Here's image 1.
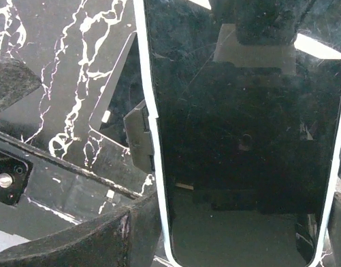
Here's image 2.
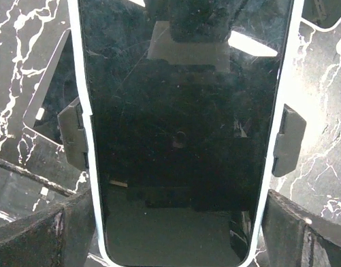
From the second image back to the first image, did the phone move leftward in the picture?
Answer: no
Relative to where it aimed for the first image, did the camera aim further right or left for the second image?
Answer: right
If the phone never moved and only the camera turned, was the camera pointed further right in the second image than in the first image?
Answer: yes
